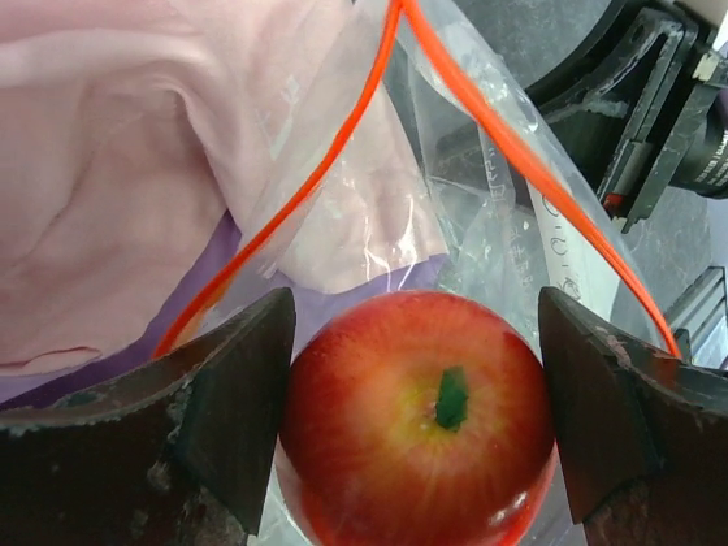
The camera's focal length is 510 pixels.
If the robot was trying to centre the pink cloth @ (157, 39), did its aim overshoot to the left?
No

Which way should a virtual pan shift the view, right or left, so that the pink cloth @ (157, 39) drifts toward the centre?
Left

